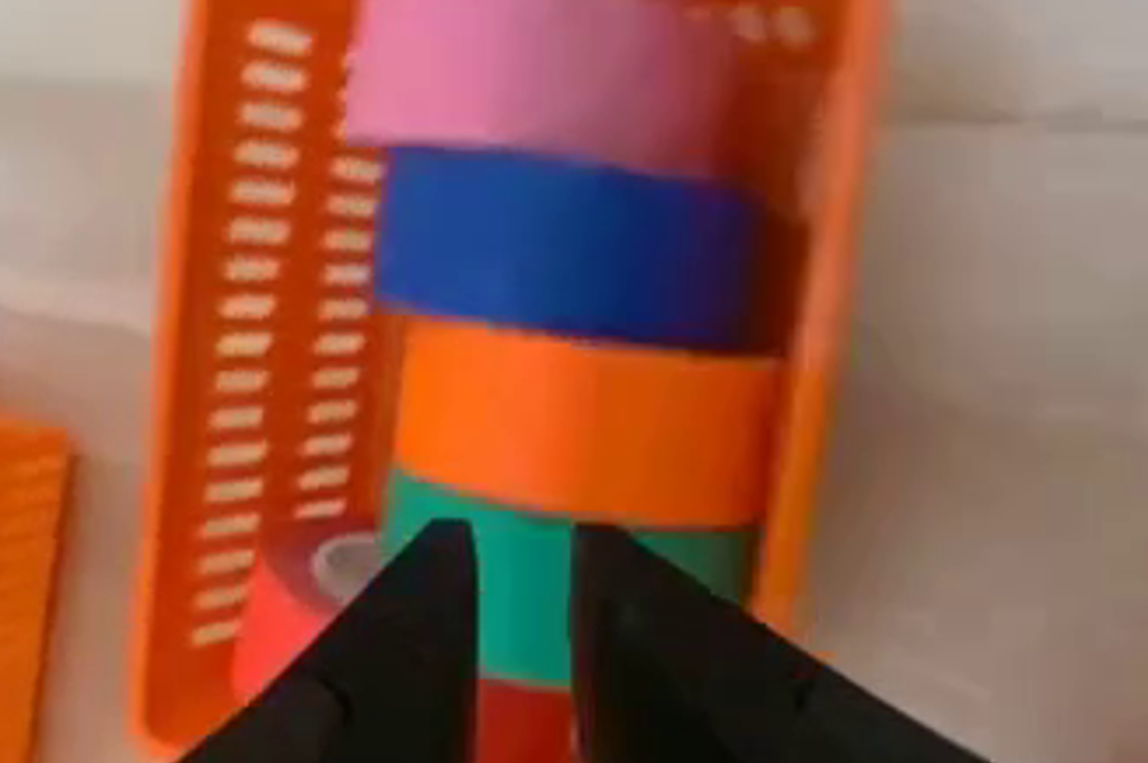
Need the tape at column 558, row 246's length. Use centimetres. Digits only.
5.6
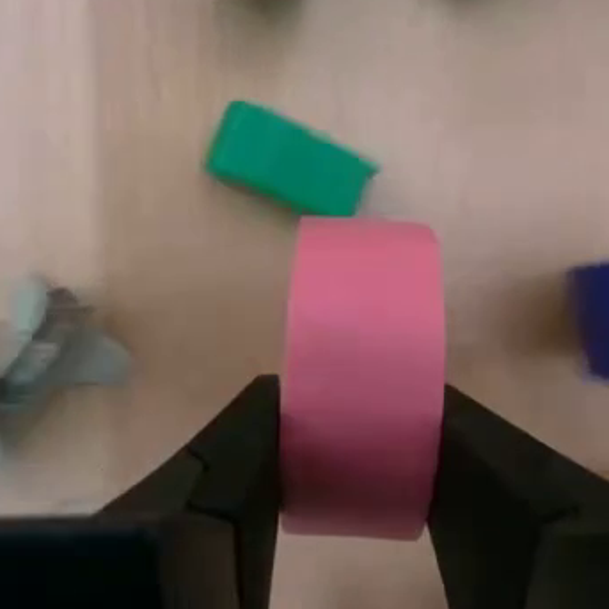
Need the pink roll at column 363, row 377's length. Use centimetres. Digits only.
5.2
